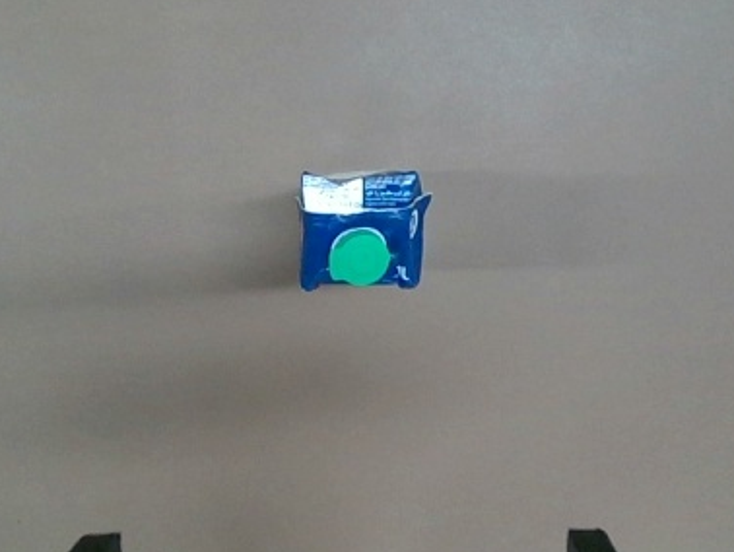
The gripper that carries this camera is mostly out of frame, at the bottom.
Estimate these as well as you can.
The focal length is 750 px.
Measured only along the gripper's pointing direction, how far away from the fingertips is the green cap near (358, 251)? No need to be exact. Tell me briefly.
That'd be 264 mm.
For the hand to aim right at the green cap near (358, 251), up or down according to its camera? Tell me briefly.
Shift up.
